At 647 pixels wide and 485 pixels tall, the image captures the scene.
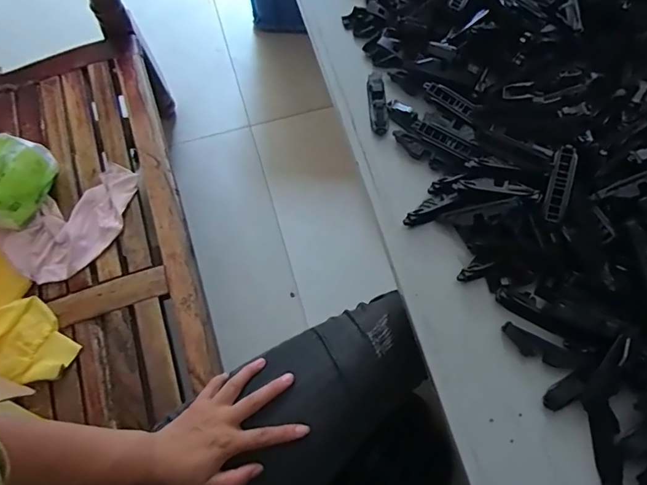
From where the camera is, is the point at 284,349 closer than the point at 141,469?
No

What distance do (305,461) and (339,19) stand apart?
52.1 centimetres

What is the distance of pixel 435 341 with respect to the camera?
1.415 feet

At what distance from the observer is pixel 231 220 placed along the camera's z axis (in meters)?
1.134

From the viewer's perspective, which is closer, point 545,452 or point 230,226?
point 545,452

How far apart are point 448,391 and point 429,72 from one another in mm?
335

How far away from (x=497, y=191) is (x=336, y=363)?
0.849 feet

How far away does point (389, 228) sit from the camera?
0.473 metres

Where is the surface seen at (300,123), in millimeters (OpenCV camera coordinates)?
(-56, -300, 1173)

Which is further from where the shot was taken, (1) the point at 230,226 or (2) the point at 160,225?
(1) the point at 230,226

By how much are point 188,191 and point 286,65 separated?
48.9 cm

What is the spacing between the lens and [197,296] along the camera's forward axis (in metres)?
0.734

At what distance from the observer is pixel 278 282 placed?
1.065m

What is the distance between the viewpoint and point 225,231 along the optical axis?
112.5 centimetres

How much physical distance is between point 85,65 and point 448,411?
900 mm

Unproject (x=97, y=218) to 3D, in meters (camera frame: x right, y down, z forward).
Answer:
(-0.368, -0.039, 0.782)

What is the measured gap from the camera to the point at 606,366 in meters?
0.381

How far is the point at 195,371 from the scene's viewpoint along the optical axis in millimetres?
693

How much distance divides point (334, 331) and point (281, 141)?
0.723 meters

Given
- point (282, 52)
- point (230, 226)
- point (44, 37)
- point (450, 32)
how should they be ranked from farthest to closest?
point (44, 37) > point (282, 52) > point (230, 226) > point (450, 32)

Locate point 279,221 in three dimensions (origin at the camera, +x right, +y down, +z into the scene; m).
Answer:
(-0.105, -0.050, 1.129)

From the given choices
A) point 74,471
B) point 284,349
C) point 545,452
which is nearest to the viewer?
point 545,452

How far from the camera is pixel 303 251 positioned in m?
1.109
